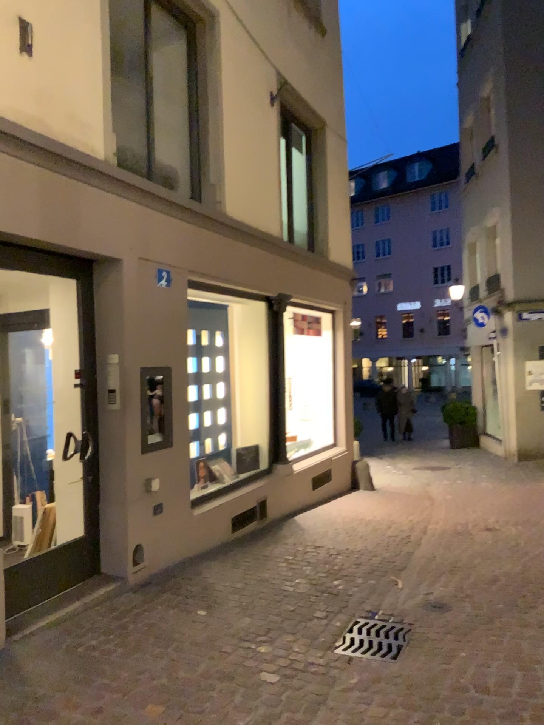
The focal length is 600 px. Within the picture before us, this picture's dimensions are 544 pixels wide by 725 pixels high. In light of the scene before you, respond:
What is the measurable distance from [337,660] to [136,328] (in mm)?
2694

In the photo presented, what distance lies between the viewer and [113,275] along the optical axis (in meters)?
4.34

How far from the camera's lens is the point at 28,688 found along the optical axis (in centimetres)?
276

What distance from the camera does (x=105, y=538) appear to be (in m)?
4.38

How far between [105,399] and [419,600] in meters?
2.64

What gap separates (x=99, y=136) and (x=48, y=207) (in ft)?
2.57

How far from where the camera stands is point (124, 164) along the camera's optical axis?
4.35m

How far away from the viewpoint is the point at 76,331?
4629mm

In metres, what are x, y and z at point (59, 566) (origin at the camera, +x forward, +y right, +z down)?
(4.03, -1.43, 1.43)

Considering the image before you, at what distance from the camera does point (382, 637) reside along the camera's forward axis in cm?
349

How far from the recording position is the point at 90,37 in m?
4.11

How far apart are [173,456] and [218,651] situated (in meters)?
1.87

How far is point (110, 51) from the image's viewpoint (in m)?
4.26

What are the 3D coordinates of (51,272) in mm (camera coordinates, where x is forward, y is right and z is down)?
(4062, -1493, -562)

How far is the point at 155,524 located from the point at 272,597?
1.11 meters

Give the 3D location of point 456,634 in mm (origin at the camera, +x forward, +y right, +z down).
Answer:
(3541, 1097, 1657)

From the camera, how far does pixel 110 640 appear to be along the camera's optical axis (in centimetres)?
340

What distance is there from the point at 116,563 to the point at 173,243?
98.6 inches
